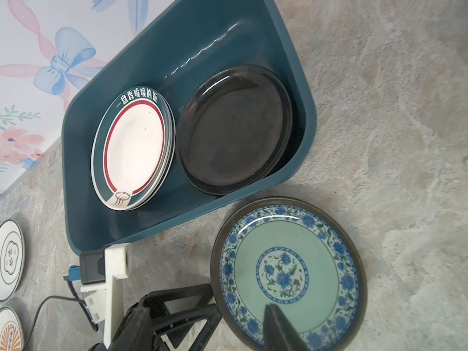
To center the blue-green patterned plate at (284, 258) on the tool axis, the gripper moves 85 millimetres to the right and 84 millimetres down.
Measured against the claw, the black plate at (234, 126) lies right.
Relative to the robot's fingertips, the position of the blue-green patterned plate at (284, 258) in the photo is higher.
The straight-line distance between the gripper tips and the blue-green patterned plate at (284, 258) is 178 millimetres.
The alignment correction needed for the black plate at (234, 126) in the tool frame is 33 millimetres to the right and 31 millimetres up.
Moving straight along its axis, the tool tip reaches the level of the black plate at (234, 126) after 220 millimetres.
